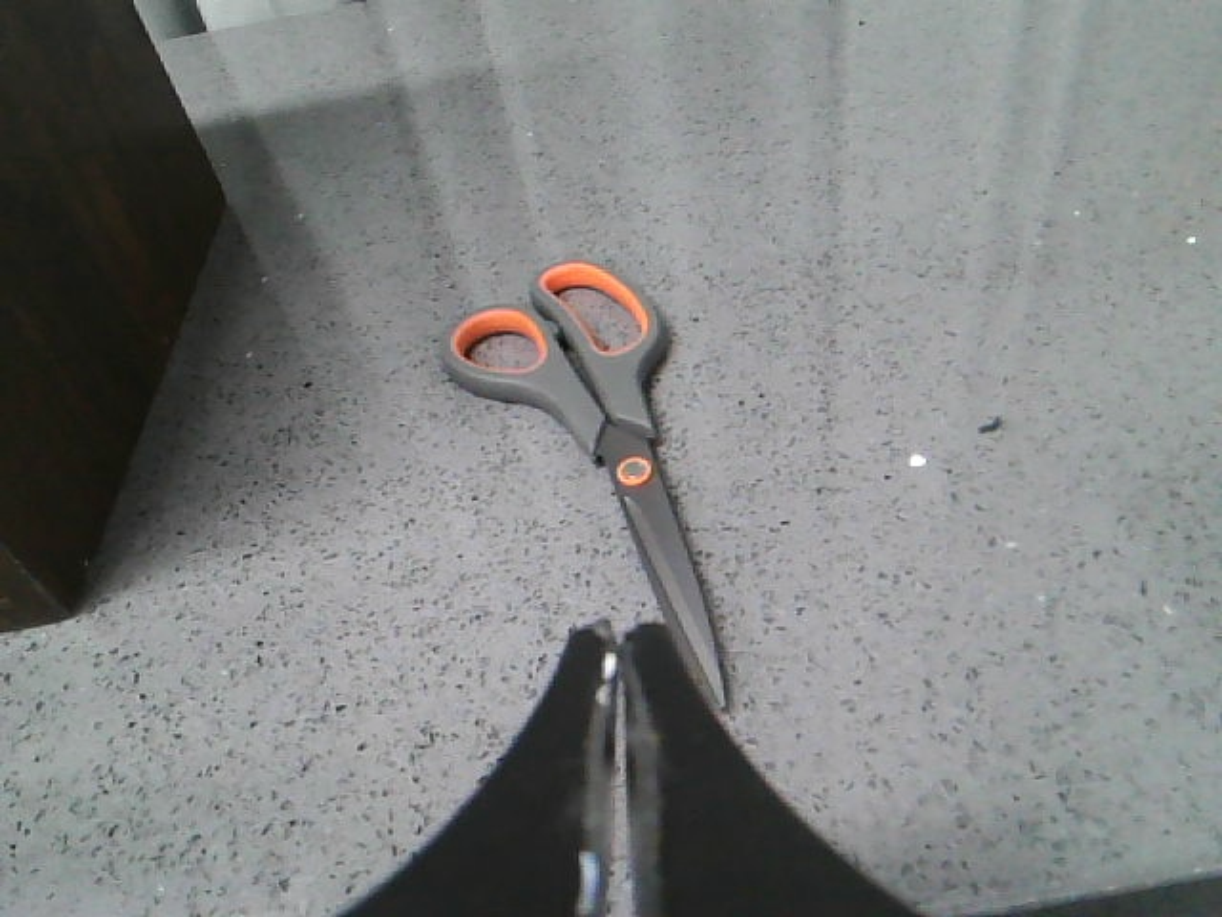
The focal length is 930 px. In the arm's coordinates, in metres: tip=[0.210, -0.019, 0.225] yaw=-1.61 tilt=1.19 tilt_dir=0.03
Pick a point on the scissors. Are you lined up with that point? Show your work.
Scissors: pixel (587, 383)
Where the gripper would land if lowered straight down: below the image
Error right in the image: about -0.026 m
Error up in the image: about 0.190 m
Image right, in the arm's axes = (cos(yaw), sin(yaw)) = (cos(-1.61), sin(-1.61)) = (-0.039, -0.999)
Image up, in the arm's axes = (-sin(yaw), cos(yaw)) = (0.999, -0.039)
Move = error right * image right + error up * image up = -0.026 * (-0.039, -0.999) + 0.190 * (0.999, -0.039) = (0.191, 0.019) m
New position = tip + move = (0.210, -0.019) + (0.191, 0.019) = (0.401, 0.000) m
Length of the move = sqrt(0.191^2 + 0.019^2) = 0.192 m
Lined up (within 0.02 m)? 0.192 >= 0.02, so no
